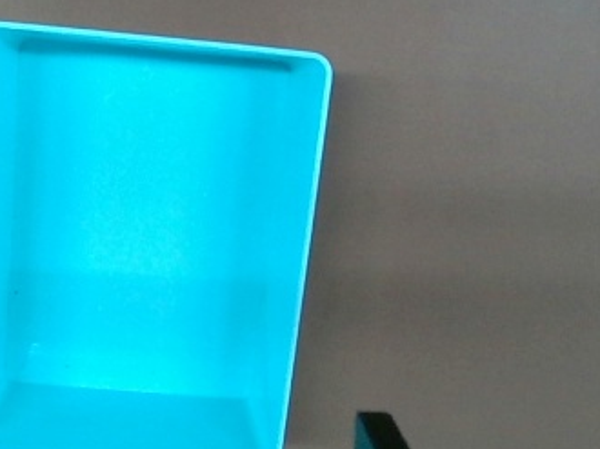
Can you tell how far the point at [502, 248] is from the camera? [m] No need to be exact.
Around 0.63 metres.
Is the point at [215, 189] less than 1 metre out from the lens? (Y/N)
Y.
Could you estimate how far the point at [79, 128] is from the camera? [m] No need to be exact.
Around 0.54 metres.
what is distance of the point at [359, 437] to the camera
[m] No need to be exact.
Around 0.15 metres.
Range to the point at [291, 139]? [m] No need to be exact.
Around 0.54 metres.
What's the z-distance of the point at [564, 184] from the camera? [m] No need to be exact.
Around 0.63 metres.
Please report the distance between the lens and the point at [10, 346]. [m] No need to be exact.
Around 0.57 metres.
